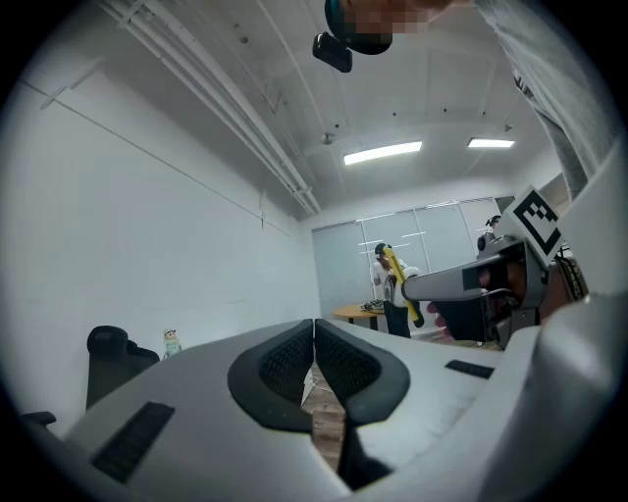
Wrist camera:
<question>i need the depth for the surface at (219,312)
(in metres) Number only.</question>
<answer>1.08</answer>
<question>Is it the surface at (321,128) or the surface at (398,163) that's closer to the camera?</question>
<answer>surface at (321,128)</answer>
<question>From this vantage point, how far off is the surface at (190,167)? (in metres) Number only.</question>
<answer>0.98</answer>
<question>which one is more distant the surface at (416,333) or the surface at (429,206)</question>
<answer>surface at (429,206)</answer>
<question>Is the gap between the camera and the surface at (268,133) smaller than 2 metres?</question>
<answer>Yes.</answer>
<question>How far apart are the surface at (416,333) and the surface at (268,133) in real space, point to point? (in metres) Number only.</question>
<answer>3.56</answer>
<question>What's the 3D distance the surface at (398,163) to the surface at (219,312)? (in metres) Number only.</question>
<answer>3.66</answer>
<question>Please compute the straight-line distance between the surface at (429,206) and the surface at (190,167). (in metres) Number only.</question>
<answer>3.58</answer>
